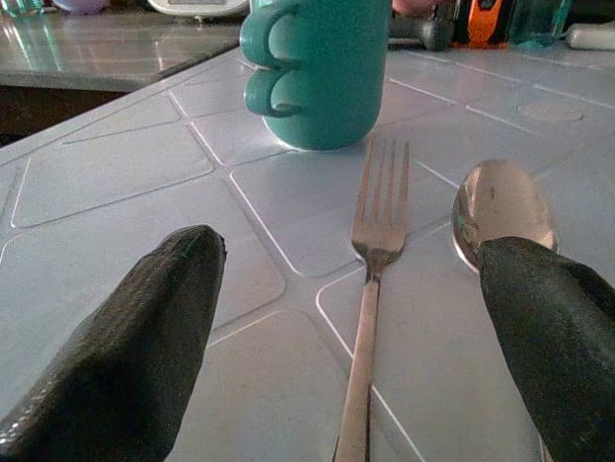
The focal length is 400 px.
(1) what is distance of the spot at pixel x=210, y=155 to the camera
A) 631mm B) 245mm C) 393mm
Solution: B
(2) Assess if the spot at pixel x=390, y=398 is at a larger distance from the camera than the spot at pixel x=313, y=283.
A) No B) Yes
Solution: A
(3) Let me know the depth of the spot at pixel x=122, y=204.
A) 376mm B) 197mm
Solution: B
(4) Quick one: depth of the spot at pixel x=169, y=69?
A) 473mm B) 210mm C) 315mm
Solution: A
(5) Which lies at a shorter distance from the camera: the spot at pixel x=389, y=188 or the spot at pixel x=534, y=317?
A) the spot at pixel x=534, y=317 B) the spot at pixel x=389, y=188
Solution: A
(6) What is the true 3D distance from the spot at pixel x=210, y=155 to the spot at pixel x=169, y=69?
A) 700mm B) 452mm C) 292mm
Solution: C
